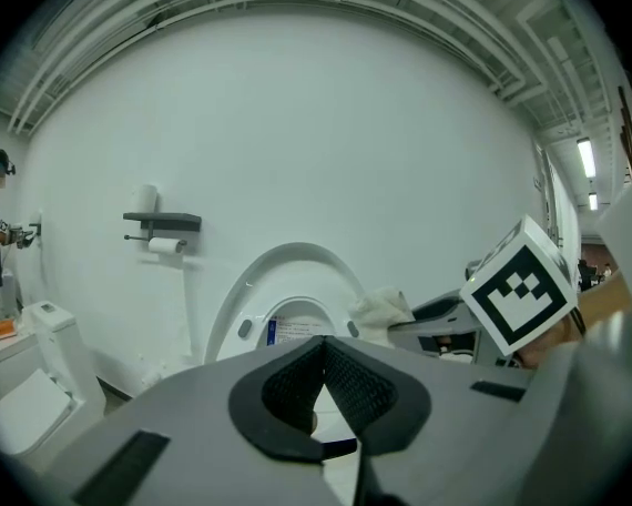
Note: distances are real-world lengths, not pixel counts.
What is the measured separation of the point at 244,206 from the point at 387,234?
49.2cm

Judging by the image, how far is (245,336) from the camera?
0.302 meters

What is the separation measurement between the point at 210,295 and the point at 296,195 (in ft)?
1.455

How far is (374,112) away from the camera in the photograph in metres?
0.543

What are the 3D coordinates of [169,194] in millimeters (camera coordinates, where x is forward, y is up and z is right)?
(476, 213, -528)

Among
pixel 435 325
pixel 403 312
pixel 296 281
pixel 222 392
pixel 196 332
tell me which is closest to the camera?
pixel 222 392

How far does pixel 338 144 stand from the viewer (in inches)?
20.93

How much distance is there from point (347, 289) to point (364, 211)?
28.4 cm

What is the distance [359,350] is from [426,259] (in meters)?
0.642

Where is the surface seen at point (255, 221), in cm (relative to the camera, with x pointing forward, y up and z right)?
(51.3, 10.1, -19.2)

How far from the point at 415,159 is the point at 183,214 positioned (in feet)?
2.756

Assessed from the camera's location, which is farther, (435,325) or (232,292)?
(232,292)

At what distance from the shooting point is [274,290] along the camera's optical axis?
0.350m

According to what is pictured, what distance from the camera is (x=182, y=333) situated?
1.478 feet

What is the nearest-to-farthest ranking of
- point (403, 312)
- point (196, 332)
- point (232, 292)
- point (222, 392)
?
point (222, 392) < point (403, 312) < point (232, 292) < point (196, 332)

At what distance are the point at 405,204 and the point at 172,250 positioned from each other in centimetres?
78.5

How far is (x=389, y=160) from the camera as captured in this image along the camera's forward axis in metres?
0.555

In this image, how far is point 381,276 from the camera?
563 millimetres

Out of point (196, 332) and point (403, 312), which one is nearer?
point (403, 312)

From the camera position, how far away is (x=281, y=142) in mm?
510

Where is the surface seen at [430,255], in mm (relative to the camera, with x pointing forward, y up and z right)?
(585, -9, 455)

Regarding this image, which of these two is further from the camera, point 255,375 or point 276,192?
point 276,192

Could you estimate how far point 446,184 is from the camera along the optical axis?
589 millimetres
